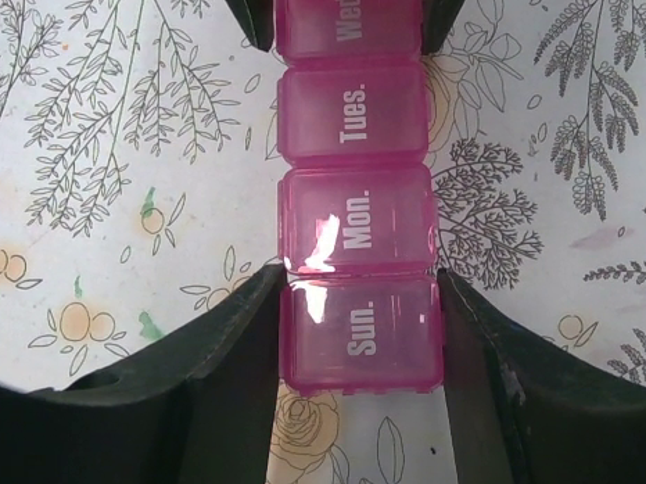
object width the organiser at (358,334) (millimeters) ... 27
the organiser at (358,334) size along longest axis (millimeters) ... 38
distance from camera to the organiser at (358,334) (millimeters) ... 131
